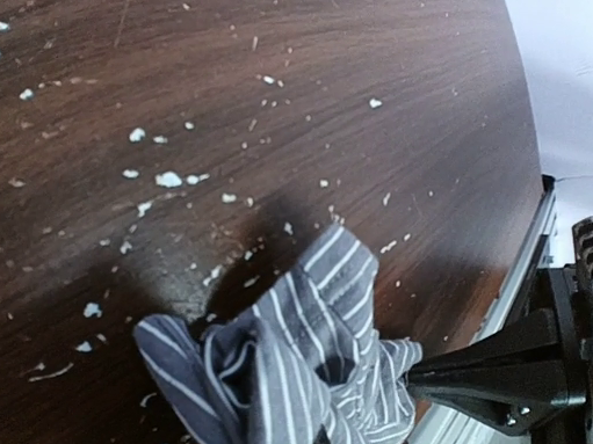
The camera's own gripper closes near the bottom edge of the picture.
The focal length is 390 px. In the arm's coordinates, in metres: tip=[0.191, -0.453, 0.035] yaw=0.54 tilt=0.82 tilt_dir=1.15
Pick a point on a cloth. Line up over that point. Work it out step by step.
Cloth: pixel (301, 363)
Spot straight below the gripper: (217, 407)
Gap right in the picture ≈ 0.003 m
Gap up in the picture ≈ 0.023 m
Picture right, in the arm's axes = (cos(yaw), sin(yaw)) = (cos(0.54), sin(0.54)) = (0.858, 0.514)
Picture up, in the arm's axes = (-sin(yaw), cos(yaw)) = (-0.514, 0.858)
Move = gap right * picture right + gap up * picture up = 0.003 * (0.858, 0.514) + 0.023 * (-0.514, 0.858) = (-0.009, 0.021) m
Target = tip + move = (0.191, -0.453) + (-0.009, 0.021) = (0.182, -0.432) m
Distance to move = sqrt((-0.009)^2 + 0.021^2) = 0.023 m
Already lined up (within 0.02 m)? 0.023 >= 0.02, so no
